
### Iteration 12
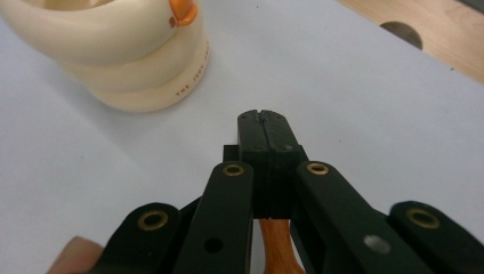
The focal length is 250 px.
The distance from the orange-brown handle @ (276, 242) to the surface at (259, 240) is 13 mm.

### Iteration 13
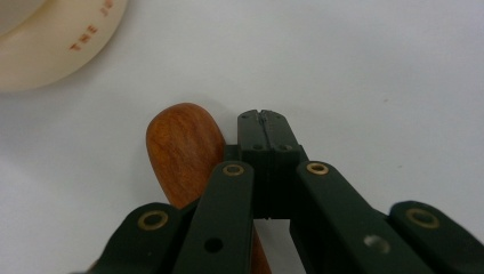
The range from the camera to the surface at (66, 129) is 109 mm.
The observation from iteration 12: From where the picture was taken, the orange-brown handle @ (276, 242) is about 169 mm away.
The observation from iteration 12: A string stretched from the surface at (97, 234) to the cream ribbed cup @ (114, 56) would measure 127 mm.

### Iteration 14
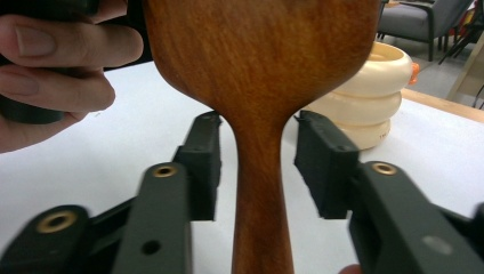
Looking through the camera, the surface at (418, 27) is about 2687 mm away.
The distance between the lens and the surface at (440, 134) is 307 mm.
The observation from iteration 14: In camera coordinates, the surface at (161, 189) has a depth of 65 mm.
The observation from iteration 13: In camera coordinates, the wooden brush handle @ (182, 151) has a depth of 96 mm.
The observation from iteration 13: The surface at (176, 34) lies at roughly 114 mm from the camera.
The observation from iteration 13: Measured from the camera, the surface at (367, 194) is 110 mm away.
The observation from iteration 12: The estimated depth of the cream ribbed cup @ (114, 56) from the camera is 129 mm.
